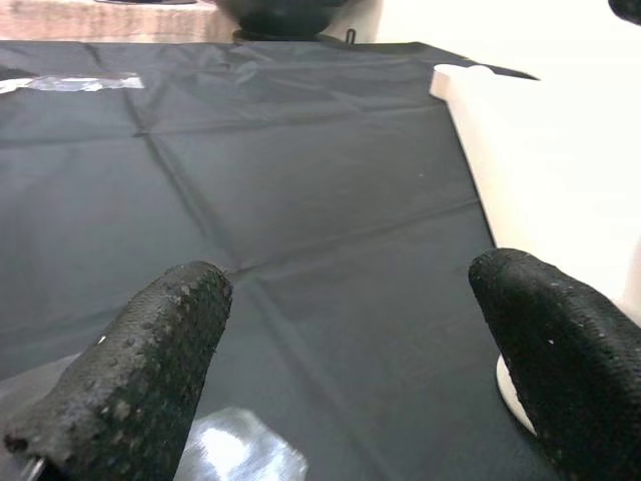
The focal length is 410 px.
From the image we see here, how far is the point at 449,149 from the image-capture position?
413 mm

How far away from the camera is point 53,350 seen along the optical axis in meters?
0.17

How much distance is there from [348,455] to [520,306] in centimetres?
10.5

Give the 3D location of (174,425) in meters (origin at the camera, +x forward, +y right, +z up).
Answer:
(0.070, -0.026, -0.032)

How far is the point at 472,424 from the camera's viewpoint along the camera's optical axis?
169mm

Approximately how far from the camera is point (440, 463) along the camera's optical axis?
0.508ft

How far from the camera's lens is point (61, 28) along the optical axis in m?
0.96

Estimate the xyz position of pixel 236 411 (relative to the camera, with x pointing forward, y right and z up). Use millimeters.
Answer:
(163, -36, -68)

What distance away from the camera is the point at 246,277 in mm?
225

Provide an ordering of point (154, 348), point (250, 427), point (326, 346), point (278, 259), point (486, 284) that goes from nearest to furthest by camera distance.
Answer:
point (154, 348), point (486, 284), point (250, 427), point (326, 346), point (278, 259)

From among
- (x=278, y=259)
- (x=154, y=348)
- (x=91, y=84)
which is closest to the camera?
(x=154, y=348)

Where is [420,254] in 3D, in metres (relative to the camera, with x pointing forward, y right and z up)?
(0.263, 0.061, -0.008)

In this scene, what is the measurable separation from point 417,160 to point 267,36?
726mm

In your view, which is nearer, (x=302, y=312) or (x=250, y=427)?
(x=250, y=427)

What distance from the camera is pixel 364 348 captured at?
197 mm

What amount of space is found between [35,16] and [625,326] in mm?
1239

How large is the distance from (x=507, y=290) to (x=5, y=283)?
22.9 cm

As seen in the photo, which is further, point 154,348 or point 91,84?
point 91,84

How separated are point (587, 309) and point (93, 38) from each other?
123.6 centimetres

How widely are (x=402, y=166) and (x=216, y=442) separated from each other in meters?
0.28

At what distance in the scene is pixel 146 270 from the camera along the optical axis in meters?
0.22

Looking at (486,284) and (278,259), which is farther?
(278,259)

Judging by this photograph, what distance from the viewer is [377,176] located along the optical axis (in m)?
0.34
